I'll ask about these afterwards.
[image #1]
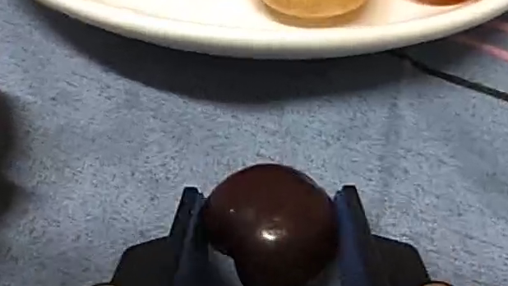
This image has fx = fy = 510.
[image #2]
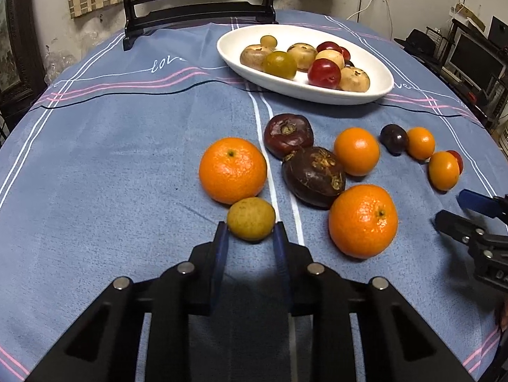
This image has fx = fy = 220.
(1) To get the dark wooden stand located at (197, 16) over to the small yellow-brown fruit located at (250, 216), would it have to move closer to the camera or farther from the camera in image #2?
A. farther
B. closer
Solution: B
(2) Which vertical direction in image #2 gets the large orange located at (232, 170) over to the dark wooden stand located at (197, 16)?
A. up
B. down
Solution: A
